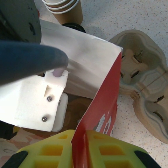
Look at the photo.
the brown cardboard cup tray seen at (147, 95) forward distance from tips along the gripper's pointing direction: 13.1 centimetres
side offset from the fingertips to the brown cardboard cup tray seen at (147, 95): right: 11.5 centimetres
